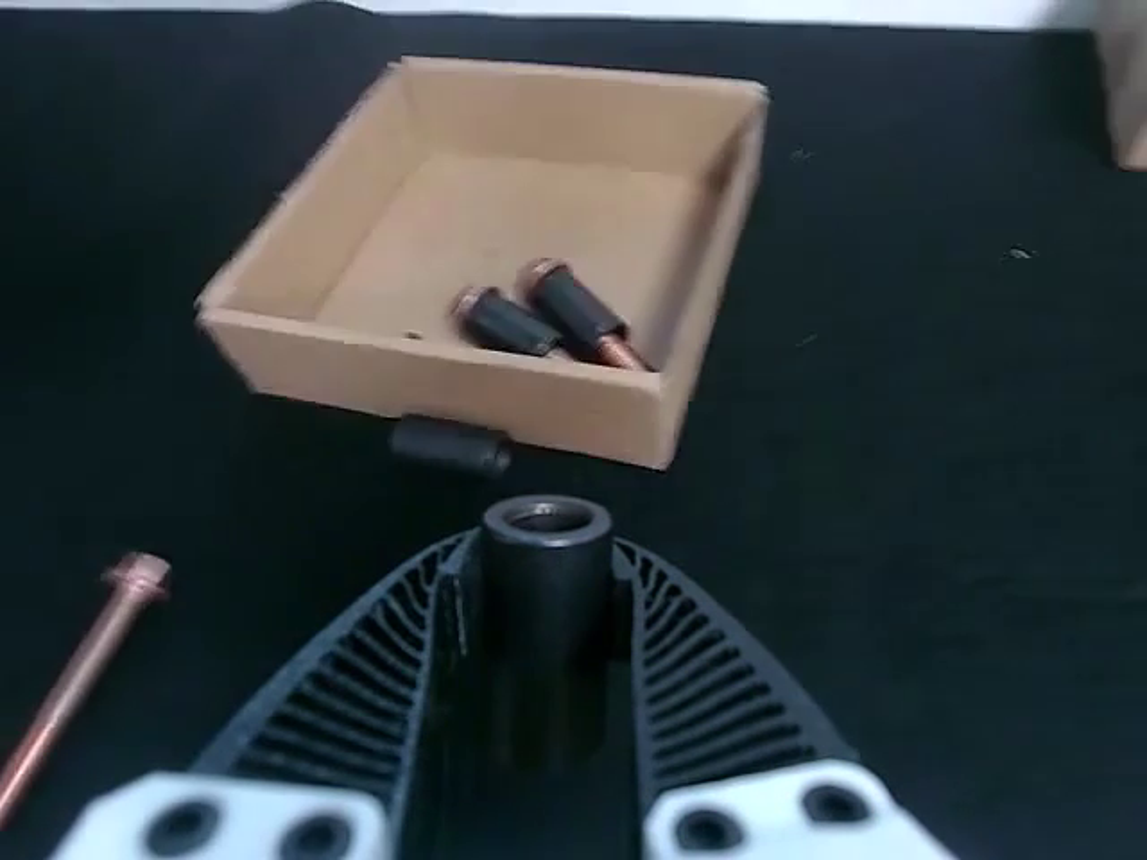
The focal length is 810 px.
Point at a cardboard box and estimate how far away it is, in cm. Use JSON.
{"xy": [468, 169], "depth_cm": 37.2}
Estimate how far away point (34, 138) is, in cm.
44.4
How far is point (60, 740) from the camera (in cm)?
22.5
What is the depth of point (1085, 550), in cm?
22.7
